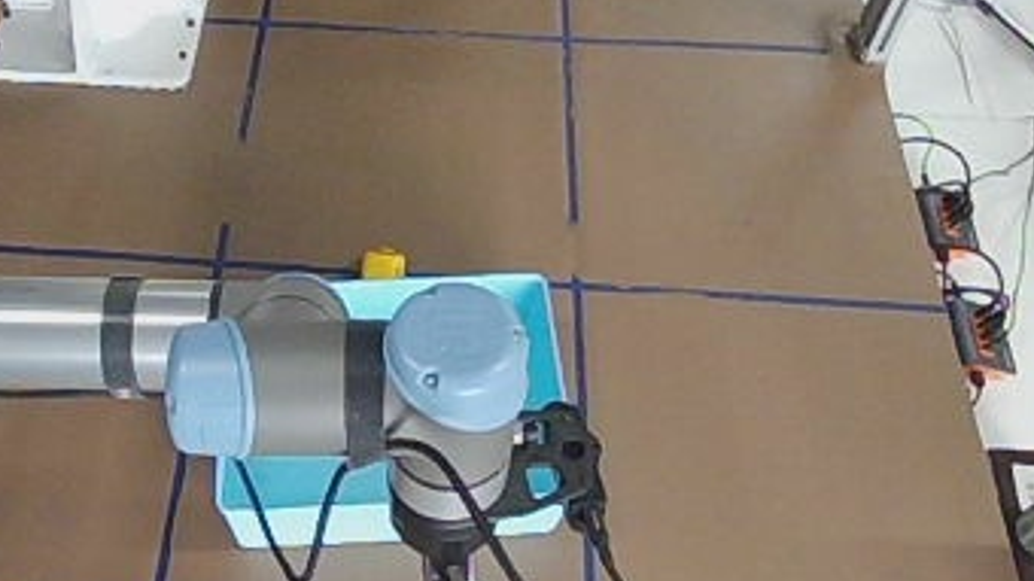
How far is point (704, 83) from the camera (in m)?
1.421
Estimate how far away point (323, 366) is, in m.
0.592
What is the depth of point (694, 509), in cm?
108.6
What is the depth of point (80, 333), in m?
0.719
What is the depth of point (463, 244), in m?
1.270
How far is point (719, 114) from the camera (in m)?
1.394
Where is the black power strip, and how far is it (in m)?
(977, 314), 1.293 m
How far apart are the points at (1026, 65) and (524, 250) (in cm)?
84.5
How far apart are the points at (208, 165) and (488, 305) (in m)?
0.811
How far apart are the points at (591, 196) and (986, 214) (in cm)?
53.6
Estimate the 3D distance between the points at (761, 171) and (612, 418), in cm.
40.3
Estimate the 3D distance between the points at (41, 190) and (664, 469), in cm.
76.8
